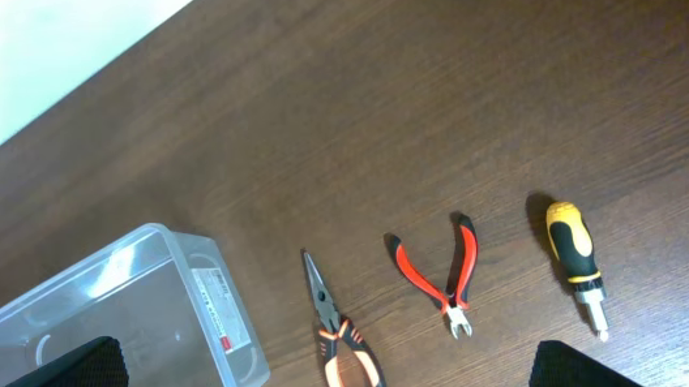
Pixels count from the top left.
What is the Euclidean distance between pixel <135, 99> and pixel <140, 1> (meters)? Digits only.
0.110
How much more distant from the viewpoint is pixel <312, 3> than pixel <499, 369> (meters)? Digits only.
0.085
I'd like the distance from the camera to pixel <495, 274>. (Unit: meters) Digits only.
0.389
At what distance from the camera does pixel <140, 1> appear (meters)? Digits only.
0.468
